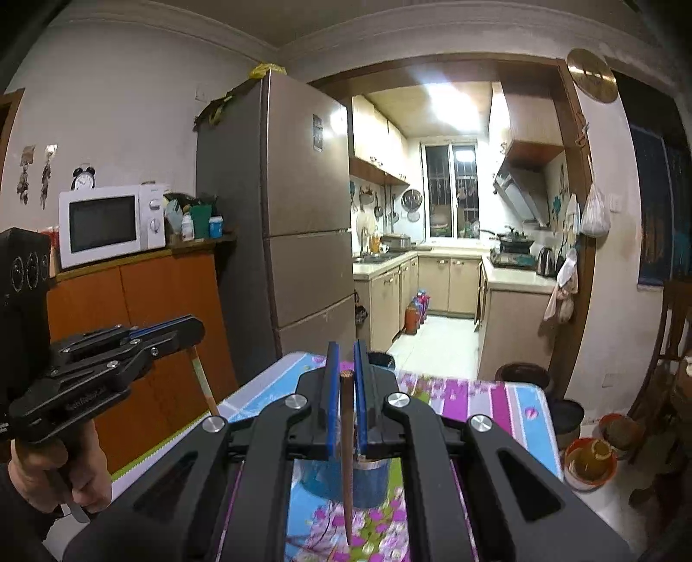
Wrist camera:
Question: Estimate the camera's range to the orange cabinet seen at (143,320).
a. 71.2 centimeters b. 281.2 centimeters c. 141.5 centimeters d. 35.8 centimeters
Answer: a. 71.2 centimeters

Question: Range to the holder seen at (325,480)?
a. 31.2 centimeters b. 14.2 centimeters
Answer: a. 31.2 centimeters

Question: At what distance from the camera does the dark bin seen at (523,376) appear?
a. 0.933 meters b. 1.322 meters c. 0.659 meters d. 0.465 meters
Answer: b. 1.322 meters

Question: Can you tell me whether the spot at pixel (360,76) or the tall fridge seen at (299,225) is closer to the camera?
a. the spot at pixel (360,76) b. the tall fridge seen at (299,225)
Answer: b. the tall fridge seen at (299,225)

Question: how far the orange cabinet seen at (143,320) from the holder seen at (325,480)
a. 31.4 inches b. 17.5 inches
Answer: a. 31.4 inches

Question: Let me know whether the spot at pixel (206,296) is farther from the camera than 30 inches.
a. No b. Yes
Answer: b. Yes

